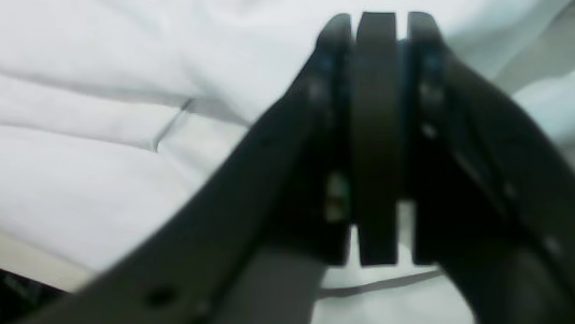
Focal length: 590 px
Need the farther of the point at column 4, row 202 and the point at column 126, row 228 from the camera.
1) the point at column 126, row 228 2) the point at column 4, row 202
2
Does the point at column 12, row 52 or the point at column 142, row 264 sit farther from the camera?
1) the point at column 142, row 264 2) the point at column 12, row 52
2
Pick the nearer of the point at column 163, row 51 and the point at column 31, row 262.
1) the point at column 163, row 51 2) the point at column 31, row 262
1
